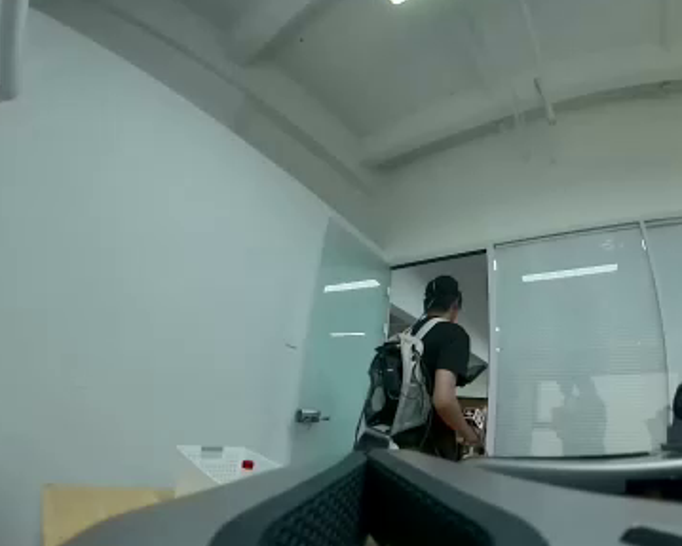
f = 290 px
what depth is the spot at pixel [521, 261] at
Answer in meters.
1.90
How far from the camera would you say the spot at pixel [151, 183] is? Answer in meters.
1.26
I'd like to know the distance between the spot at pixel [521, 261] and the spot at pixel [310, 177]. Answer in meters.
1.79
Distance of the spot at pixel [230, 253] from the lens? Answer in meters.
1.54
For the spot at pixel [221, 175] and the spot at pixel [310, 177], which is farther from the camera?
spot at pixel [310, 177]
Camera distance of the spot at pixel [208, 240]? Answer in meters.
1.45
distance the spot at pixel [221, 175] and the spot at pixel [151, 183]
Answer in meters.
0.40
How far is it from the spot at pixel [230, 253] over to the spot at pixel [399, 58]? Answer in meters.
1.95
